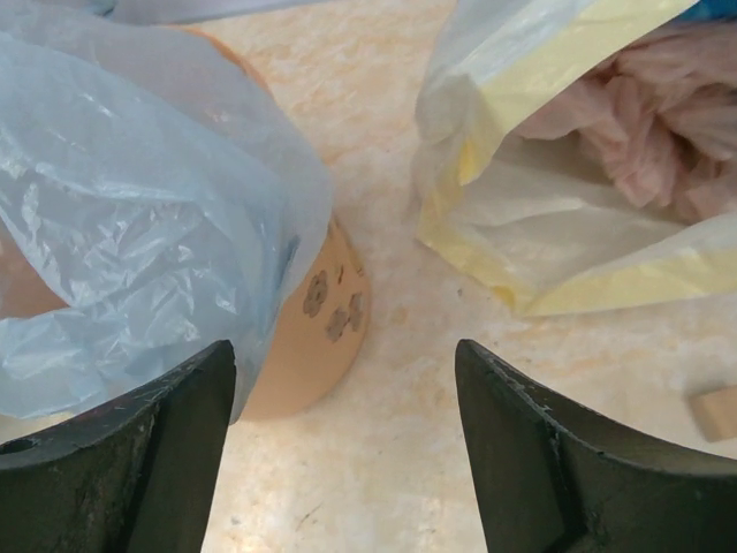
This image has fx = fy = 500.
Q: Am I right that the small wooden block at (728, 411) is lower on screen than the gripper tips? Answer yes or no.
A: yes
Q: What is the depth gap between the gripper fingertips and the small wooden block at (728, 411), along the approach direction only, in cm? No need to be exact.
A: 6 cm
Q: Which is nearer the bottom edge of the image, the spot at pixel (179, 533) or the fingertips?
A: the spot at pixel (179, 533)
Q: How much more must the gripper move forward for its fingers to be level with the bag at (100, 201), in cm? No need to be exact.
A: 5 cm
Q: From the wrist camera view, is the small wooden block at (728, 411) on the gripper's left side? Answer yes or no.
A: no
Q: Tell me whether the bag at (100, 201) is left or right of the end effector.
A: left
